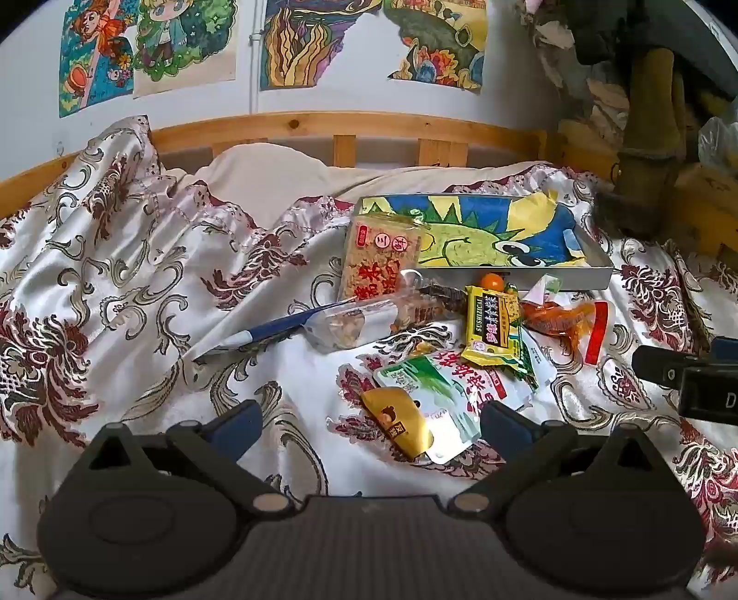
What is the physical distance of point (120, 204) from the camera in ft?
1.315

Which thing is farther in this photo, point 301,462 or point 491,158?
point 491,158

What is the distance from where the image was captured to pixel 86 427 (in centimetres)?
18.6

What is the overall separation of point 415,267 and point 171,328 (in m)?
0.248

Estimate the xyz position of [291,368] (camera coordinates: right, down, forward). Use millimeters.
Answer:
(-66, 38, 274)

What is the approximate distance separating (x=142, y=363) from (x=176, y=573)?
0.257 meters

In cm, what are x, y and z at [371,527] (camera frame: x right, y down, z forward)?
(0.0, 3.7, 5.3)

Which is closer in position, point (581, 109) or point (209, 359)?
point (209, 359)

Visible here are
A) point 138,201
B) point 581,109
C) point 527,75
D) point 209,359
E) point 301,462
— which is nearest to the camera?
point 301,462

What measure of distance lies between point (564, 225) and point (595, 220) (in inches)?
2.78

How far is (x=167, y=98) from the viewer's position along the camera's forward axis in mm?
543

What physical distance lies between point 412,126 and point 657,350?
2.217ft

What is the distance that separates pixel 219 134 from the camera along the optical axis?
58.1cm

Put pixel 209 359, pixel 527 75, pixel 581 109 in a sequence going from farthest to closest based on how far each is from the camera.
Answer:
pixel 527 75, pixel 581 109, pixel 209 359

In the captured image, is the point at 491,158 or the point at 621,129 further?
the point at 491,158

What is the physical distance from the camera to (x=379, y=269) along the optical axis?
35.9 centimetres

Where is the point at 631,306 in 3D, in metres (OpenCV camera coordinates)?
(0.351, -0.021, 0.367)

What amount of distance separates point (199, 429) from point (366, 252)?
28.5 cm

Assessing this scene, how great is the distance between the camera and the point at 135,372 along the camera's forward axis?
0.230 m

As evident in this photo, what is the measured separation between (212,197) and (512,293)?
1.569ft

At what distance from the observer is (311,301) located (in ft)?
1.258

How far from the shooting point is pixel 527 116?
71.6 centimetres

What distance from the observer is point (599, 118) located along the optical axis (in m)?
0.497
